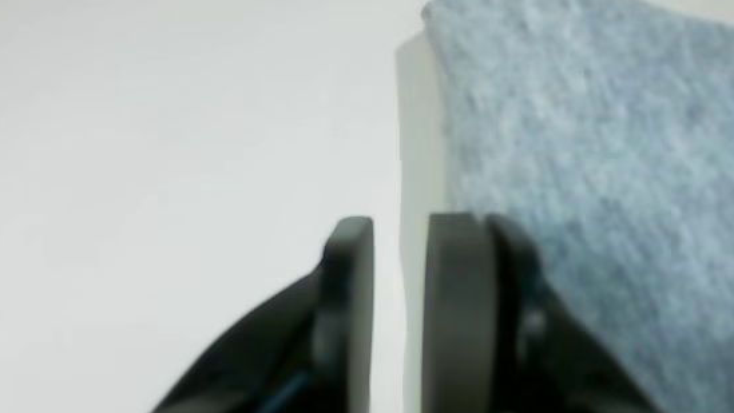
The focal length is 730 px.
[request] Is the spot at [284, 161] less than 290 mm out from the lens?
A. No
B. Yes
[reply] B.
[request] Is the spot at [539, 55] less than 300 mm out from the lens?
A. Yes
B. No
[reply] A.
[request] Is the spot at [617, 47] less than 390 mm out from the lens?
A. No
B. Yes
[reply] B.
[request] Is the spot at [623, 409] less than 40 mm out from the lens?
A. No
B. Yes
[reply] A.
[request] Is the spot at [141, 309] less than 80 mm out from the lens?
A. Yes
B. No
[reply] B.
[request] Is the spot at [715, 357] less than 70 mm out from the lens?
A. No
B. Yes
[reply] A.
